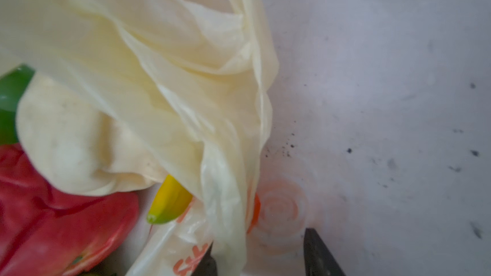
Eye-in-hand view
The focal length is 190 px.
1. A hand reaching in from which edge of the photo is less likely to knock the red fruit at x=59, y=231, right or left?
Right
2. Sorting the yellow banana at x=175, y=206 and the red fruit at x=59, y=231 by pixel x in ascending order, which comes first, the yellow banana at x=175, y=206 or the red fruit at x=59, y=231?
The red fruit
